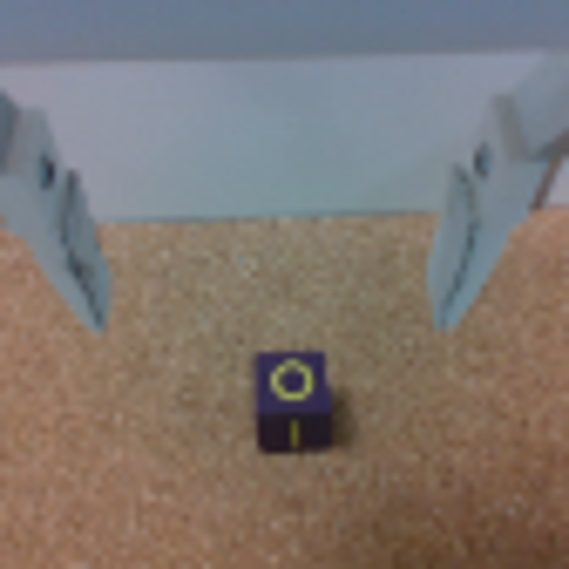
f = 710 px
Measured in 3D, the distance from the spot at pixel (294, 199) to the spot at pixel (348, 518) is 20 centimeters.
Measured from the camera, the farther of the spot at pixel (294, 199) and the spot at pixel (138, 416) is the spot at pixel (294, 199).
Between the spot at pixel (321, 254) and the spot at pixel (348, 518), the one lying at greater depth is the spot at pixel (321, 254).
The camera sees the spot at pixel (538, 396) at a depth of 36 centimeters.
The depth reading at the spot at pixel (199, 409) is 36 centimeters.
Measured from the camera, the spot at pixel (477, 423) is 35 centimeters away.
